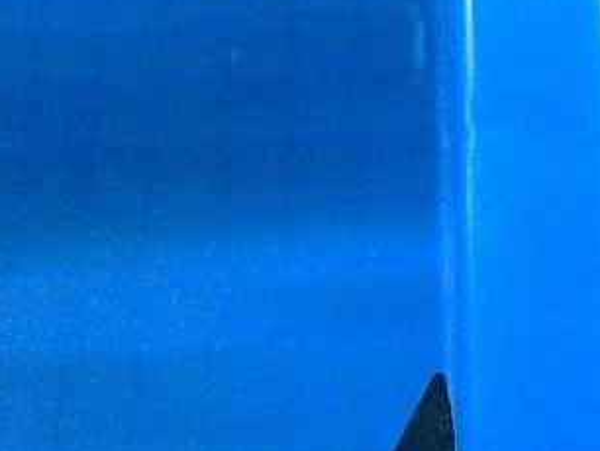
Question: Estimate how far from the lens pixel (438, 406) is. A rough figure will do.
Answer: 75 mm

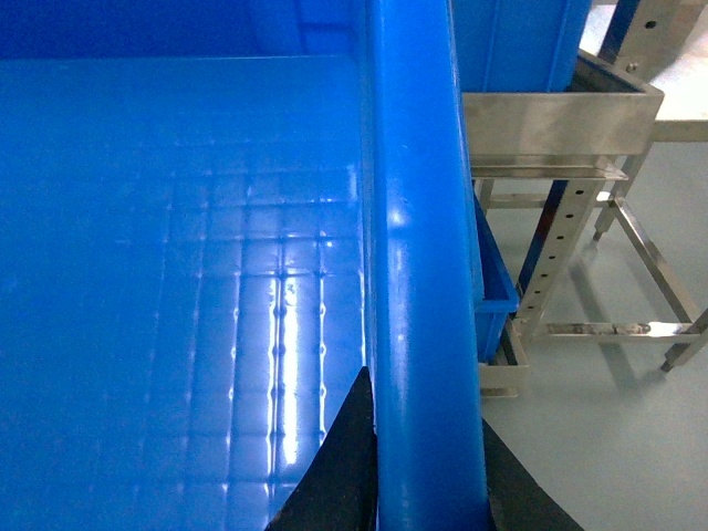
Question: Estimate how far from the lens pixel (431, 318) is. A rough figure will do.
Answer: 72 mm

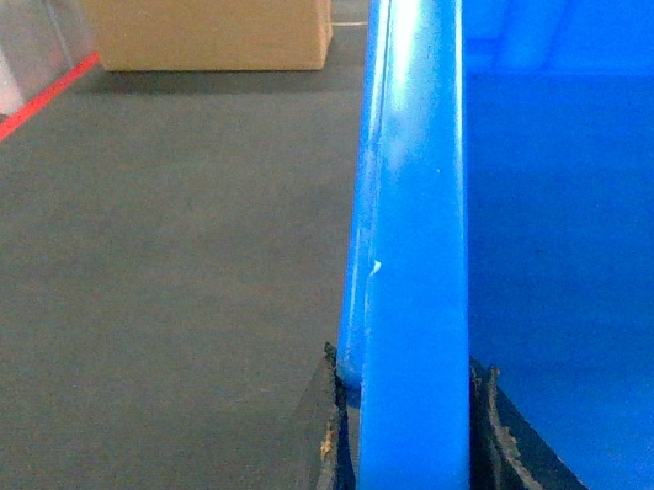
Question: Estimate how far from the lens pixel (546, 137) is. A rough figure will do.
Answer: 261 mm

